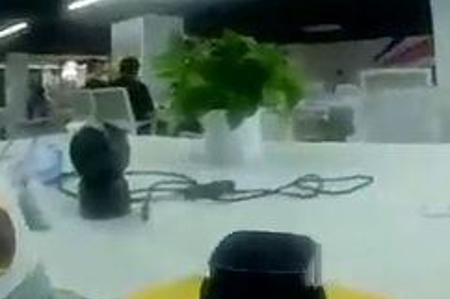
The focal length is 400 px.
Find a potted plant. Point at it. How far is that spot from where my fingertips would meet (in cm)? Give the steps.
Where the fingertips would meet: pixel (312, 257), depth: about 12.8 cm
Potted plant: pixel (222, 78), depth: about 86.9 cm
Ahead = object depth - fingertip depth = 86.9 - 12.8 = 74.1 cm
Right of the fingertips: about -13.9 cm
Down from the fingertips: about -9.6 cm
Total distance = sqrt(ahead^2 + right^2 + down^2) = sqrt(74.1^2 + (-13.9)^2 + (-9.6)^2) = 76.0 cm
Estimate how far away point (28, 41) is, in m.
4.55
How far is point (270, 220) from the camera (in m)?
0.53
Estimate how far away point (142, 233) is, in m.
0.47
